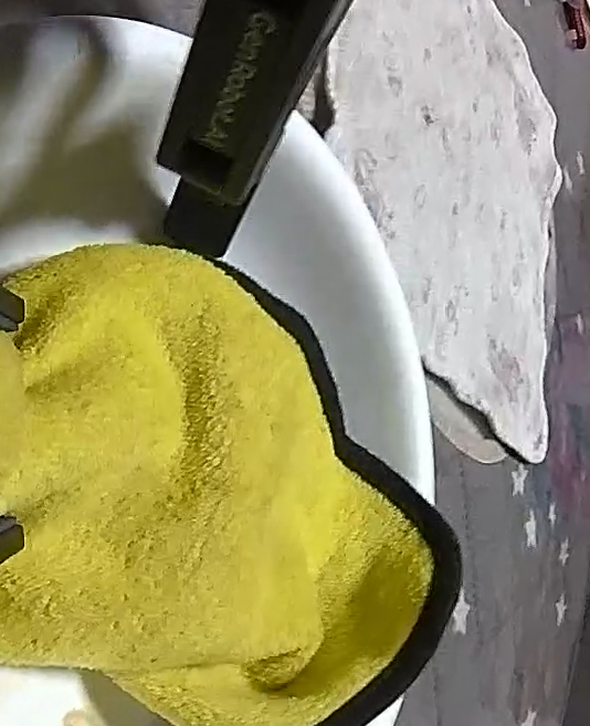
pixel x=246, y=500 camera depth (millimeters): 183
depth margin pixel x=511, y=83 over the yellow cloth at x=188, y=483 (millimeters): 352
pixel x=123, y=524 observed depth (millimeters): 162
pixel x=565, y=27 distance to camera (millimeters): 694
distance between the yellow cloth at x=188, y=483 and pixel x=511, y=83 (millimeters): 448
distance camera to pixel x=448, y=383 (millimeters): 388
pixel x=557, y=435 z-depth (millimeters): 532
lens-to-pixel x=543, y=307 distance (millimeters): 525
